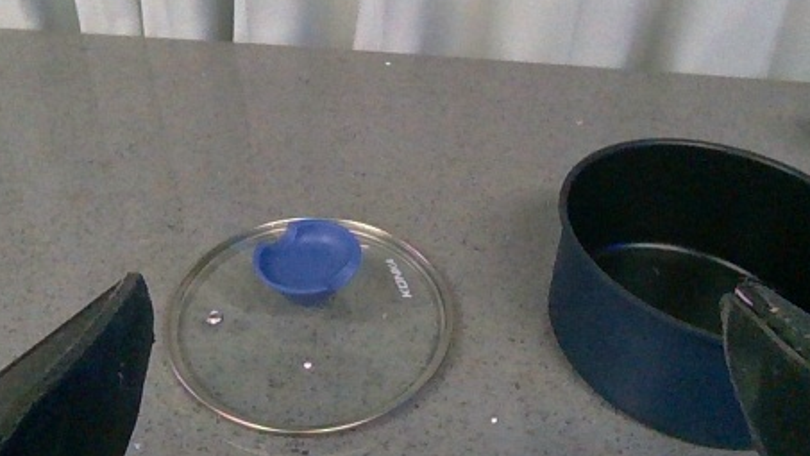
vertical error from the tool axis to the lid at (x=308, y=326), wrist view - Down: 9.0 in
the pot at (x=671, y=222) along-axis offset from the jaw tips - 12.0 in
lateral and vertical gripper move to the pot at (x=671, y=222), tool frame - Right: 7.6 in / down: 8.0 in
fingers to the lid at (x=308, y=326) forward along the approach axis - 9.3 in
